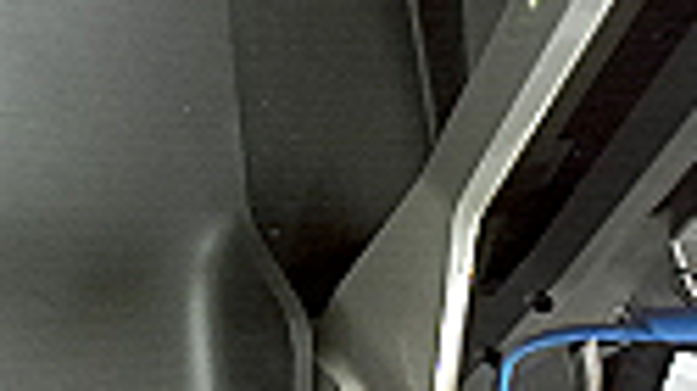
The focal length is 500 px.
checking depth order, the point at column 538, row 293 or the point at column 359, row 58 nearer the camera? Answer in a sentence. I'd say the point at column 538, row 293.
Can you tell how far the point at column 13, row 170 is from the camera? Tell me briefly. 0.191 m.
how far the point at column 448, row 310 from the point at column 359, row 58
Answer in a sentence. They're about 0.210 m apart.
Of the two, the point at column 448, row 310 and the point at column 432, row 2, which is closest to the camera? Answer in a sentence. The nearer one is the point at column 448, row 310.
